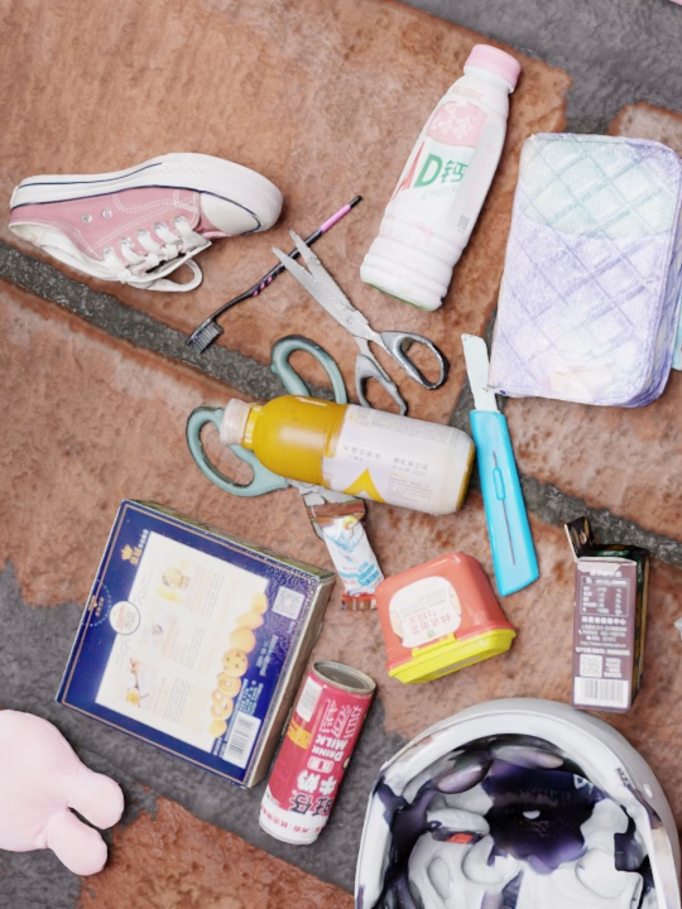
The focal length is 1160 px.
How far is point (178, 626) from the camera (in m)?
0.91
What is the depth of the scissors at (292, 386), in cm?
92.7
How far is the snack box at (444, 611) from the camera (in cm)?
87.3
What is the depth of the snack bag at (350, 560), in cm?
89.5
